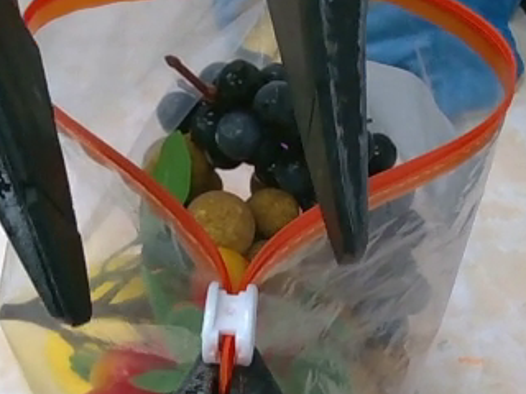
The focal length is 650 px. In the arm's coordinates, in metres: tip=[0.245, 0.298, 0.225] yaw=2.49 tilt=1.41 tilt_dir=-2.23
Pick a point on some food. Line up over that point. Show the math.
Food: at (224, 215)
Spot straight below the gripper: (232, 356)
Offset right in the picture ≈ -0.001 m
Offset up in the picture ≈ 0.076 m
Picture right, in the arm's axes = (cos(yaw), sin(yaw)) = (cos(2.49), sin(2.49)) = (-0.795, 0.606)
Picture up, in the arm's axes = (-sin(yaw), cos(yaw)) = (-0.606, -0.795)
Move = offset right × picture right + offset up × picture up = -0.001 × (-0.795, 0.606) + 0.076 × (-0.606, -0.795) = (-0.045, -0.061) m
New position = tip + move = (0.245, 0.298) + (-0.045, -0.061) = (0.200, 0.237) m
Length of the move = √((-0.045)² + (-0.061)²) = 0.076 m
Already lined up (within 0.02 m)? 0.076 ≥ 0.02, so no
